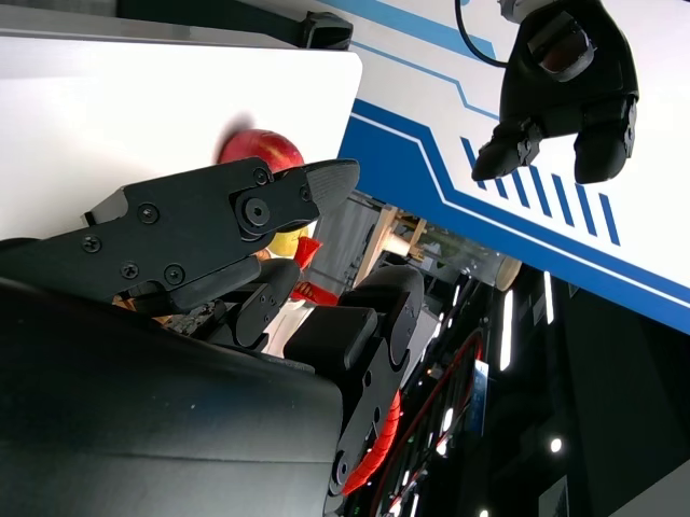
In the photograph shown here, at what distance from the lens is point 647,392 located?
2.406 metres

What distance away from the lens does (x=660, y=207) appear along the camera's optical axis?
2.922 feet

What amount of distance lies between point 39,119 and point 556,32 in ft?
1.005

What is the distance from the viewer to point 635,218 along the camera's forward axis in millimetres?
915

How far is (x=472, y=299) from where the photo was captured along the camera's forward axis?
4383mm

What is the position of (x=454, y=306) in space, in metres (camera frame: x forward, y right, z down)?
(4.385, 1.096, 0.462)

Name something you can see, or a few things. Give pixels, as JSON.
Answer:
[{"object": "apple", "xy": [259, 145]}]

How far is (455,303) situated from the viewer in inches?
172.82

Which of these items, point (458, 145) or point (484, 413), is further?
point (484, 413)

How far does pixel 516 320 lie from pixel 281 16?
3.771 m

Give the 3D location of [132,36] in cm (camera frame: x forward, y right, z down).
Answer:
(22.1, -11.4, -11.9)

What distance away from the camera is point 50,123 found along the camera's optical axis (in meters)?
0.198

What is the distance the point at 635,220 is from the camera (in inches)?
36.15

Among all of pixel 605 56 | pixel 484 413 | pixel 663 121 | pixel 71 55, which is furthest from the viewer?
pixel 484 413

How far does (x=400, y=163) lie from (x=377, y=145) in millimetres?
71

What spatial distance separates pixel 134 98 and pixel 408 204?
3.034 feet

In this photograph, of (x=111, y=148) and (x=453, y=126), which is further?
(x=453, y=126)

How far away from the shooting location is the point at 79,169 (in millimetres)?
229
